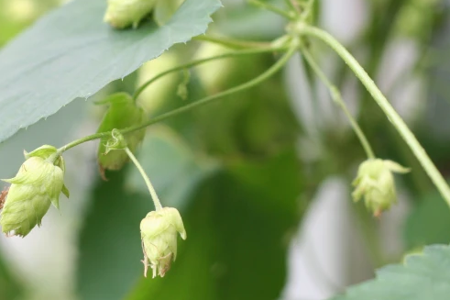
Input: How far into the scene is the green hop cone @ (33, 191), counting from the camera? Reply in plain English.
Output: Relative to the camera, the green hop cone @ (33, 191) sits at a depth of 24.0 cm.
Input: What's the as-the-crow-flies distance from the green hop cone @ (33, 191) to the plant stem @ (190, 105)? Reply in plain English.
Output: Measured in 3D, the distance from the green hop cone @ (33, 191) to the plant stem @ (190, 105) is 4.9 cm.
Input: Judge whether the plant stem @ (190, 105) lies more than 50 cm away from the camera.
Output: no
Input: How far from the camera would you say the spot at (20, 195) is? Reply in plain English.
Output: The camera sees the spot at (20, 195) at a depth of 23.9 cm.
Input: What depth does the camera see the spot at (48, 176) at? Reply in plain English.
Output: The spot at (48, 176) appears at a camera distance of 24.2 cm.
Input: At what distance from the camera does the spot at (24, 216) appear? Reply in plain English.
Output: From the viewpoint of this photo, the spot at (24, 216) is 24.1 cm away.
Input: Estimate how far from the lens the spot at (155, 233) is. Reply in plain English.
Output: The spot at (155, 233) appears at a camera distance of 24.5 cm.
